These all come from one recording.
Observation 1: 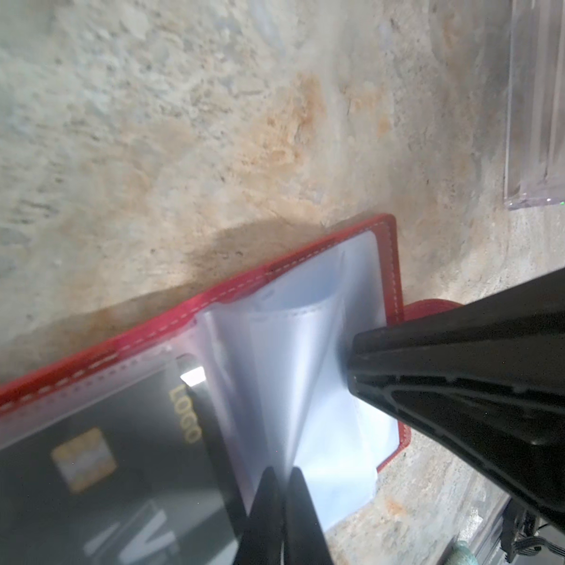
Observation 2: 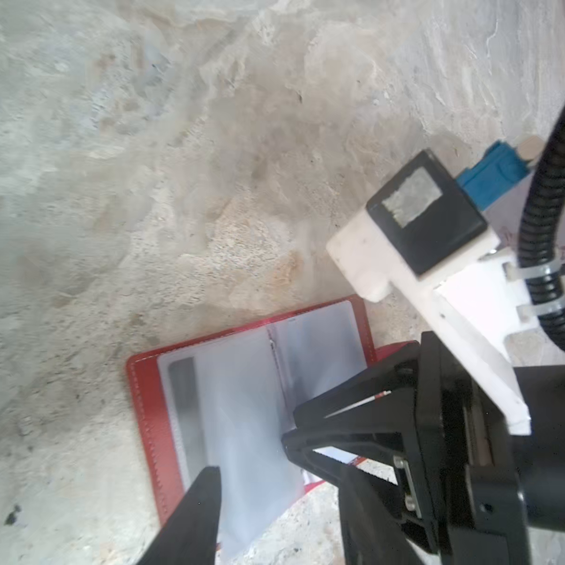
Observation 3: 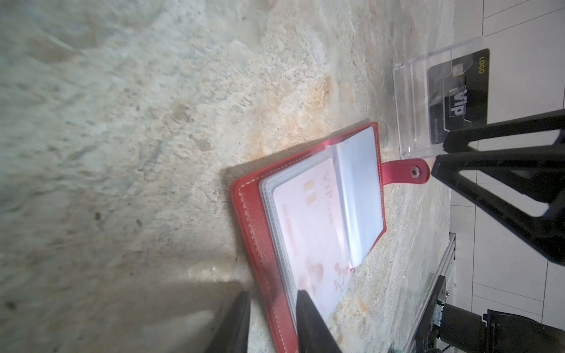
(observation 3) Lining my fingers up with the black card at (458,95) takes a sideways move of 21.7 cm right.
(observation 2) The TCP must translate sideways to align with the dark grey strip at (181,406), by 5.1 cm left.
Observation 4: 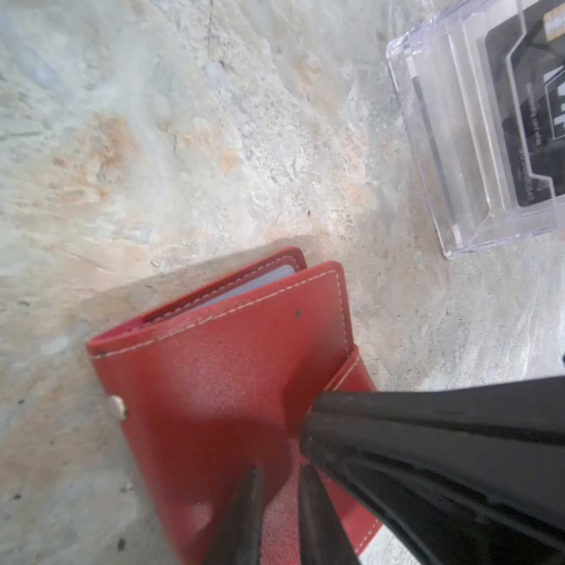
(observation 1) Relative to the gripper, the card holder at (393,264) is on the right.
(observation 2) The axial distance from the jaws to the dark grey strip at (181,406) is 6.7 cm.
